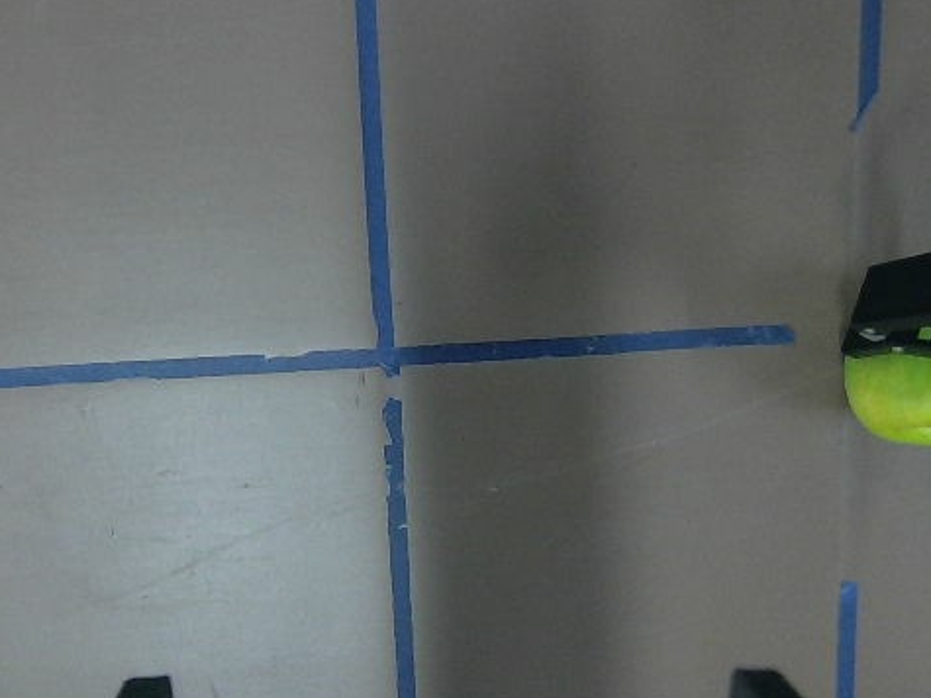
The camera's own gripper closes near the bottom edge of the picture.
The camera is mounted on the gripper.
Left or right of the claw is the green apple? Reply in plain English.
Right.
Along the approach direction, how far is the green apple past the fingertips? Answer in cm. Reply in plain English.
25.0 centimeters forward.
